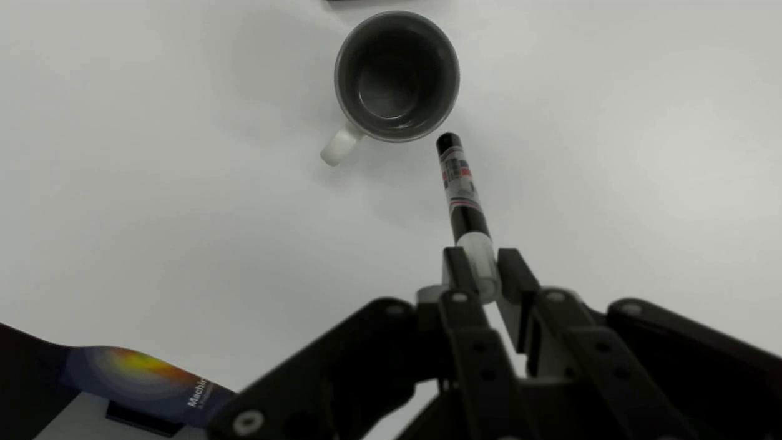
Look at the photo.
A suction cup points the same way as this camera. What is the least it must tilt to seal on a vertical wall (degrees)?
roughly 76°

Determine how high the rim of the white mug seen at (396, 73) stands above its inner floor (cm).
roughly 12.5 centimetres

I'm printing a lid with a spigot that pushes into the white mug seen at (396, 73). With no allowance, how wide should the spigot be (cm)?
roughly 7.3 centimetres

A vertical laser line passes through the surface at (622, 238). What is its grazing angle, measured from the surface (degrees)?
roughly 90°

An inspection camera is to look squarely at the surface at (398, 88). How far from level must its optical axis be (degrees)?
roughly 88°

